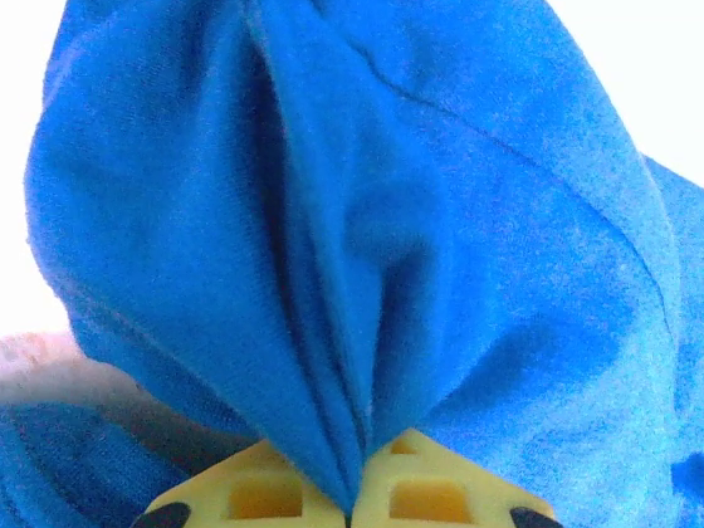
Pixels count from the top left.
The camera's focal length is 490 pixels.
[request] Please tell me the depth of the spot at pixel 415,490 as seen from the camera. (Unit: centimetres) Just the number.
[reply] 7.0
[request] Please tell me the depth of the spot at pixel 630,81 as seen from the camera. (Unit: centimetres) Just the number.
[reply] 16.6
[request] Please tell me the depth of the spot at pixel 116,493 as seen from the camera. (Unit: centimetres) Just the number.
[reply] 11.3
